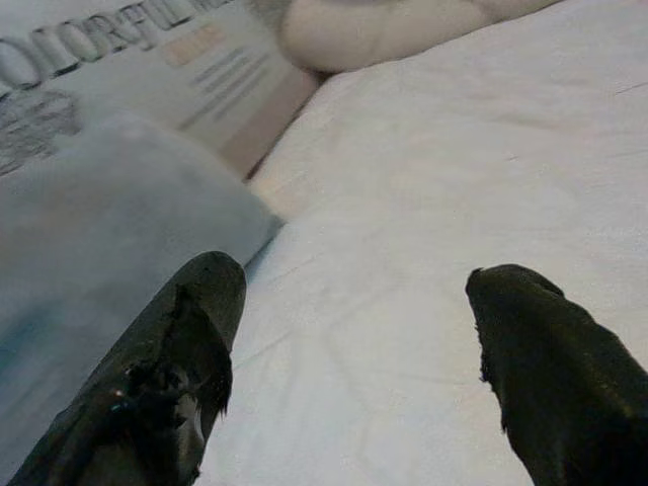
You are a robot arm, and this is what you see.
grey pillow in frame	yes
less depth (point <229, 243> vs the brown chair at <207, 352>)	no brown chair visible
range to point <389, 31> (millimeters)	994
